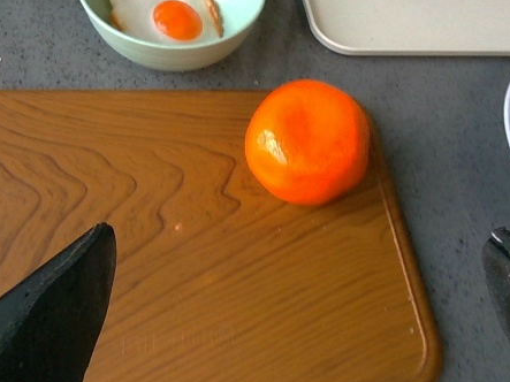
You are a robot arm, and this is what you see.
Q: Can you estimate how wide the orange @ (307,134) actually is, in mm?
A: 70
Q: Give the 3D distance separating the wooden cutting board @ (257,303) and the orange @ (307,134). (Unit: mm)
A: 98
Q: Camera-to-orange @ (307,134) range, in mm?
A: 251
